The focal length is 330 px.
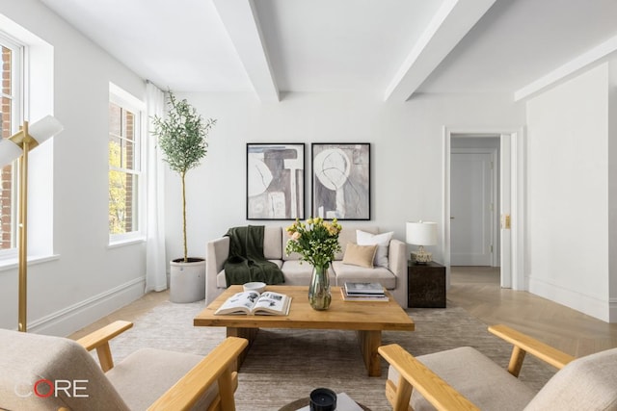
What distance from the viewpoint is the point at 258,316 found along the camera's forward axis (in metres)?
2.10

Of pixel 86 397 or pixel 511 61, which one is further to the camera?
pixel 511 61

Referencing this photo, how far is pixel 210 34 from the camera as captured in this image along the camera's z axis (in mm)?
2916

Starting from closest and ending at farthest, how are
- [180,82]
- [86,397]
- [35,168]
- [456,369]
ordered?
[86,397]
[456,369]
[35,168]
[180,82]

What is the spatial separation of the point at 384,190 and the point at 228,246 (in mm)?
2151

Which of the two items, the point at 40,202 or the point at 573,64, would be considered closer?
the point at 40,202

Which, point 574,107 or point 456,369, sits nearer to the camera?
point 456,369

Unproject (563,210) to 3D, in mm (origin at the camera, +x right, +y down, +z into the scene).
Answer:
(2927, 55, 3740)

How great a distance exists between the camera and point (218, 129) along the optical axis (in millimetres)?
4406

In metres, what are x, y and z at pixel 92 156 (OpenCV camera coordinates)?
(-2.11, -0.48, 3.18)

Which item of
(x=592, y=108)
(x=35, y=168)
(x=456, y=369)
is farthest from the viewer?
(x=592, y=108)

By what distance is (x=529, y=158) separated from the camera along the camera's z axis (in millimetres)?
4305

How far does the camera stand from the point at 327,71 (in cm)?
375

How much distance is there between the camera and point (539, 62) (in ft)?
11.3

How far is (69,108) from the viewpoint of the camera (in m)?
2.87

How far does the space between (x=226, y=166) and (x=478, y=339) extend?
11.3ft

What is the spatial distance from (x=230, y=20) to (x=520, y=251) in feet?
14.3

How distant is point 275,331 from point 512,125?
4029mm

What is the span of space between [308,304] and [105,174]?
259cm

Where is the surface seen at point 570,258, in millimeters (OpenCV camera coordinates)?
(2929, 593, 3646)

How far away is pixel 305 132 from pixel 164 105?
194 cm

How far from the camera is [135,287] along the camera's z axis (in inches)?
153

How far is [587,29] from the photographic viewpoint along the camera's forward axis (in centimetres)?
279
